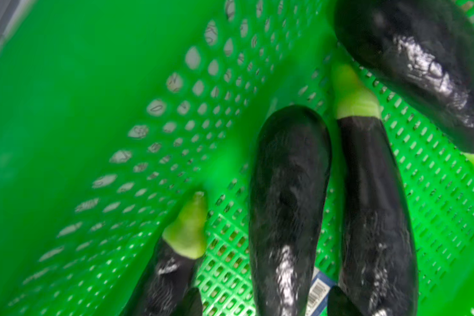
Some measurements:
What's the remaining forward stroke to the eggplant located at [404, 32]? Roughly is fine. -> 5 centimetres
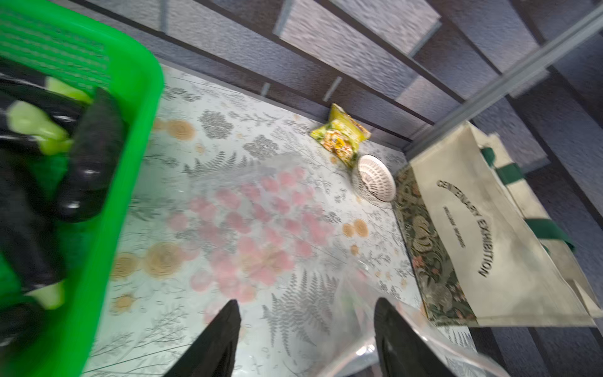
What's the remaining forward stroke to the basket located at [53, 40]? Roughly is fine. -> 22 centimetres
